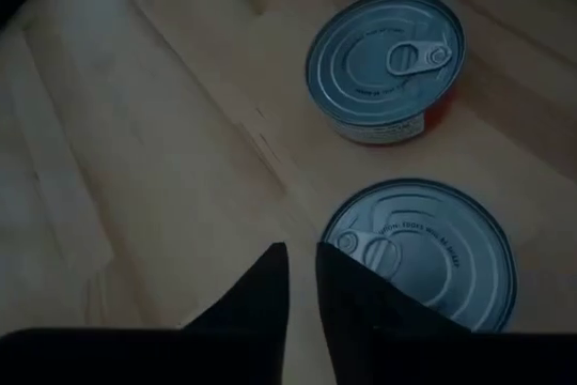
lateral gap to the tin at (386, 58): Right 2.2 in
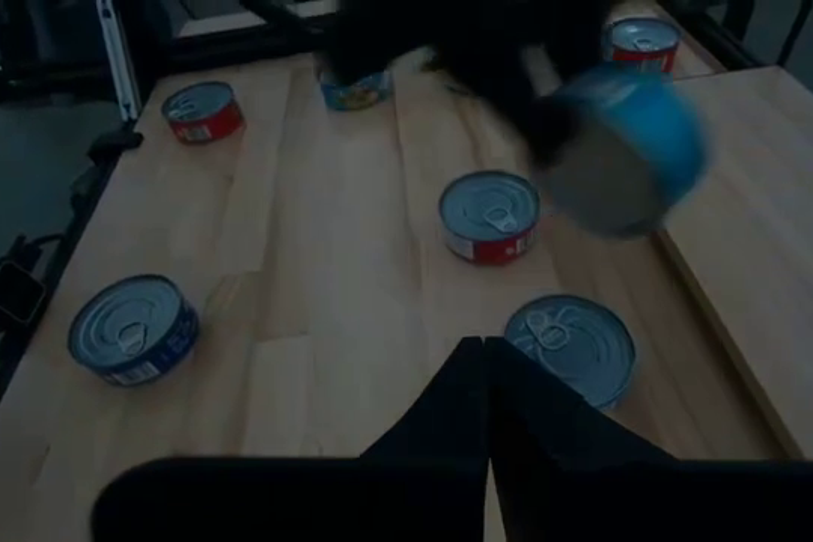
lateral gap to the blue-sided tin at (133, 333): Left 9.4 in
